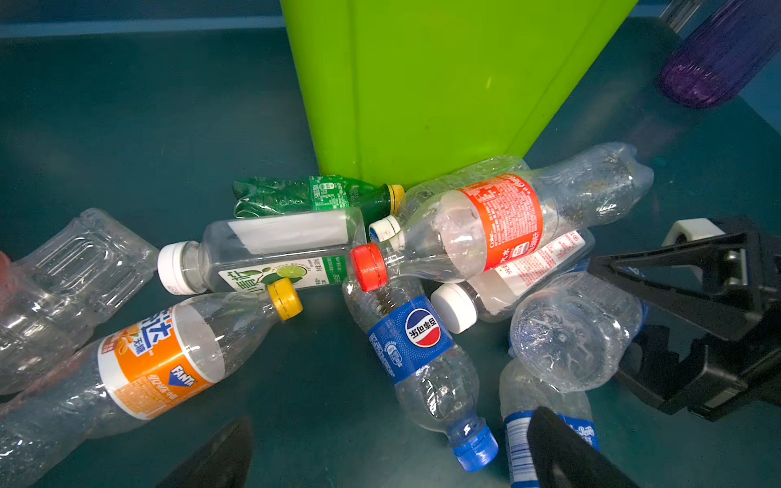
1. If the blue-labelled bottle @ (x=429, y=367) and the green bottle @ (x=267, y=195) were swept leftward together in the camera's view, which of the blue-labelled bottle @ (x=429, y=367) or the green bottle @ (x=267, y=195) would be at the back, liable to be bumped from behind?
(a) the blue-labelled bottle
(b) the green bottle
a
2. Excluding the object nearer the left edge of the view, which one remains, the green bottle @ (x=267, y=195) or the blue-labelled bottle @ (x=429, y=367)?
(a) the green bottle
(b) the blue-labelled bottle
b
